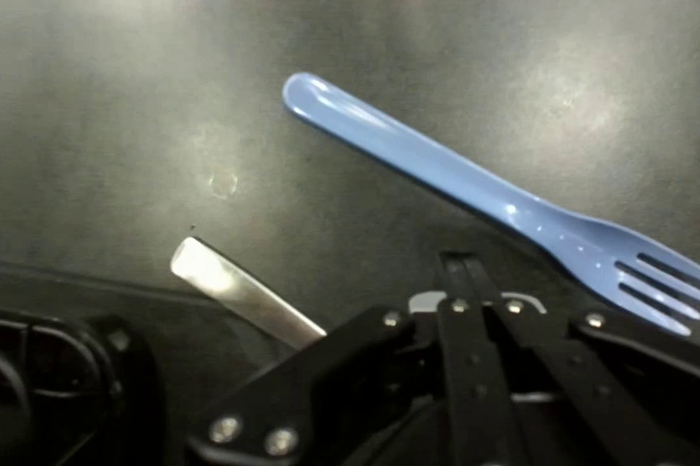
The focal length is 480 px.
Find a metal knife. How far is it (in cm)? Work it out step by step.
Location: (245, 292)
Endpoints: (235, 313), (258, 280)
Span in the image = √((258 − 235)² + (313 − 280)²) = 40 px
True span ≈ 1.8 cm
Depth = focal length × true span / span in the image = 480 × 1.8 / 40 = 21.6 cm
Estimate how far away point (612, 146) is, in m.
0.185
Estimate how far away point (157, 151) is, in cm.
21.0
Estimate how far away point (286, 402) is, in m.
0.090
